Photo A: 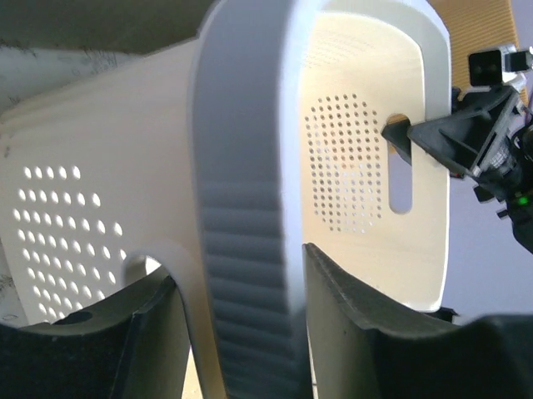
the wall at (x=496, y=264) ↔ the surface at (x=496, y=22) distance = 53 cm
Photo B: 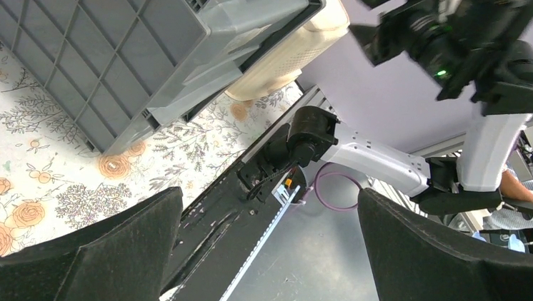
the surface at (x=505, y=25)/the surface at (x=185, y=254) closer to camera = the surface at (x=505, y=25)
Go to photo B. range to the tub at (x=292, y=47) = 49 cm
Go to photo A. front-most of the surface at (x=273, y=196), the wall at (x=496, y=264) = the surface at (x=273, y=196)
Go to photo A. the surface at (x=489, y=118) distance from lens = 37 cm
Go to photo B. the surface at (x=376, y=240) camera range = 12 cm
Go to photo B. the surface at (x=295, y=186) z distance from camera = 63 cm
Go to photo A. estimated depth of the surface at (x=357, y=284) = 10 cm
